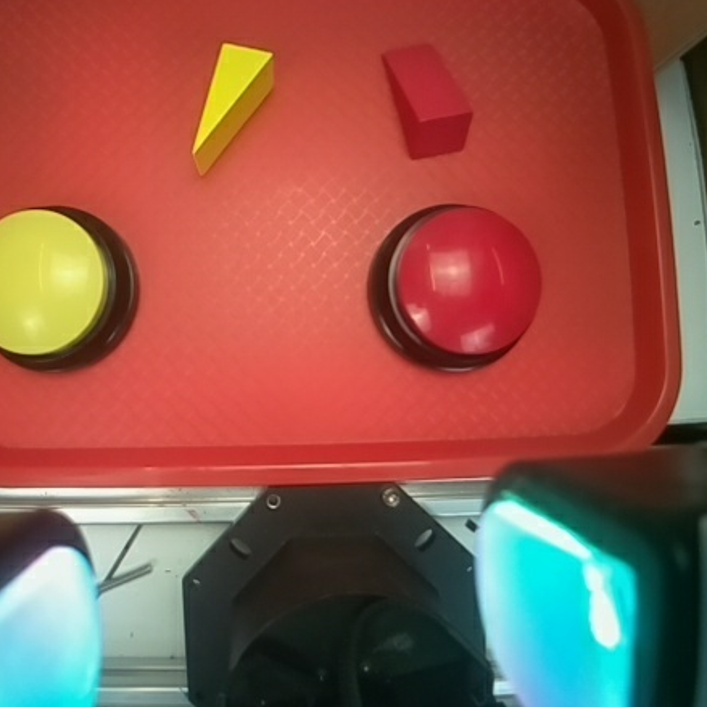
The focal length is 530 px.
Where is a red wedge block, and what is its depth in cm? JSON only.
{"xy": [427, 102], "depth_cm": 26.8}
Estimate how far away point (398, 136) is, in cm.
28.8
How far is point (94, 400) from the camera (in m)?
0.276
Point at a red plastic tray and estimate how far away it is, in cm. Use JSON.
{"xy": [287, 427], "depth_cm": 27.8}
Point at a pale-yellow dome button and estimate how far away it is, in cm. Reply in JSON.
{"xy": [37, 282], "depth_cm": 24.7}
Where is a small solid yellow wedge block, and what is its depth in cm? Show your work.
Location: (231, 102)
Opposite edges: (221, 154), (251, 48)
Span in the image = √((251 - 221)² + (154 - 48)²) = 110 px
Actual span ≈ 5.3 cm
Distance from the camera = focal length × actual span / span in the image = 530 × 5.3 / 110 = 25.5 cm
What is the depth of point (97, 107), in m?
0.283
